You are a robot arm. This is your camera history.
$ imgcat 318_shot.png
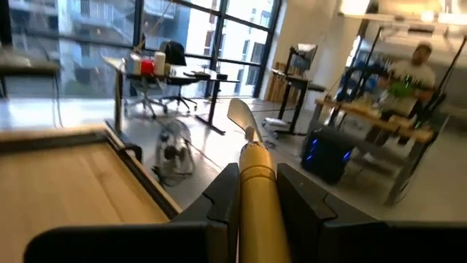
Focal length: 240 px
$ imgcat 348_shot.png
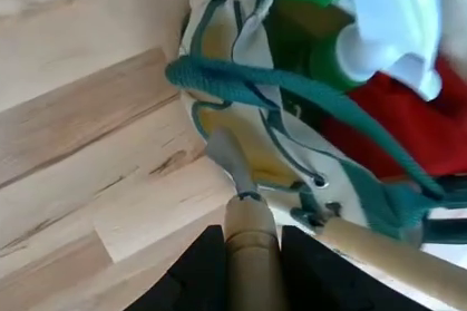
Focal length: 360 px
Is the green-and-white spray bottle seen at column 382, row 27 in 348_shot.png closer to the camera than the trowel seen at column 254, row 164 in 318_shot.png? Nope
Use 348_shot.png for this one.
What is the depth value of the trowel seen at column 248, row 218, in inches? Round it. 4 in
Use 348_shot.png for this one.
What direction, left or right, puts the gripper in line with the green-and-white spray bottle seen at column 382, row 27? Right
